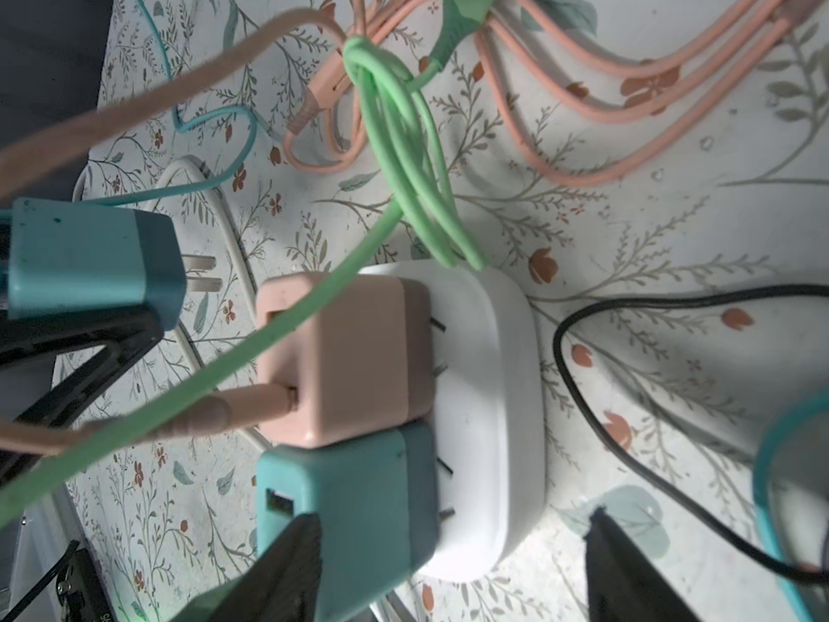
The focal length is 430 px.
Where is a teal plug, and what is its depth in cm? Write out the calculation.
Location: (367, 481)
Edges: (337, 443), (365, 605)
Size in pixels = sqrt((365 - 337)^2 + (605 - 443)^2) = 164 px
Actual size: about 4.0 cm
Depth = focal length * actual size / size in pixels = 430 * 4.0 / 164 = 10.5 cm
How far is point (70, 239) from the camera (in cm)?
13.6
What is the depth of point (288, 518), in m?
0.104
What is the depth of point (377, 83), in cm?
9.2
